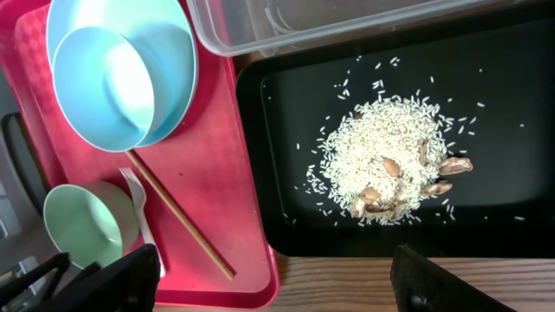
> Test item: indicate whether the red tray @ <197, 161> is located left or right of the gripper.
left
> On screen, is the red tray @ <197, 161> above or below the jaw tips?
above
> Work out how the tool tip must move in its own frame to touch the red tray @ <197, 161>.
left: 8.9 cm; down: 6.8 cm; forward: 21.4 cm
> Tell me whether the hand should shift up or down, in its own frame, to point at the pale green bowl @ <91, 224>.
down
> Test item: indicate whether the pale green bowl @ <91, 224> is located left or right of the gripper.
left
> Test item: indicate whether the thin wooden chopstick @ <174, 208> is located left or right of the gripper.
left
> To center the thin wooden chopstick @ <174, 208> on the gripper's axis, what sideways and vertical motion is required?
left: 12.3 cm; down: 13.0 cm
